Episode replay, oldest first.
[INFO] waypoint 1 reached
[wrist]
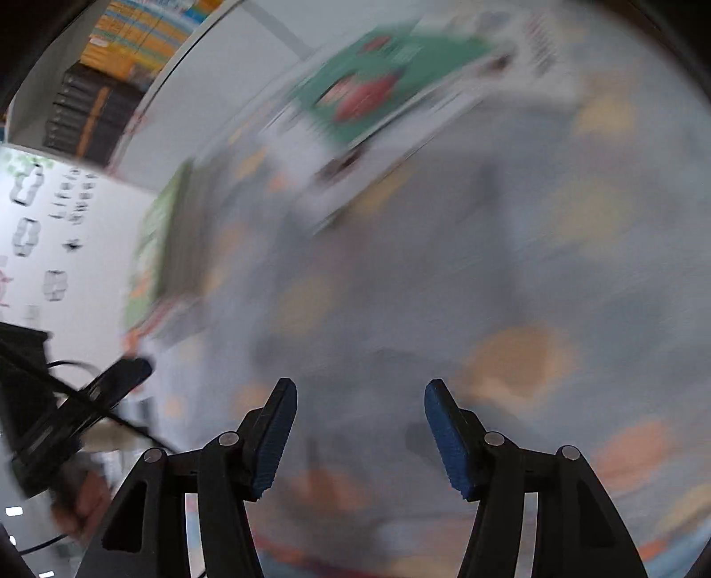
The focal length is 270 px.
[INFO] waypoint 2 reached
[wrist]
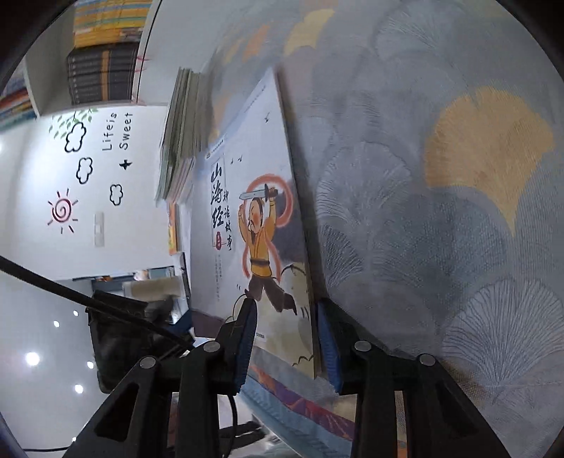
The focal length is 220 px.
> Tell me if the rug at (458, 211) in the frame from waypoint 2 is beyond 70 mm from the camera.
nope
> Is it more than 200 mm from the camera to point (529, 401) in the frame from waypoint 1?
nope
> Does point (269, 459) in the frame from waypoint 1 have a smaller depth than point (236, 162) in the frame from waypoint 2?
yep
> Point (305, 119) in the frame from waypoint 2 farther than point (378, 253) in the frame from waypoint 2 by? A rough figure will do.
~22 mm
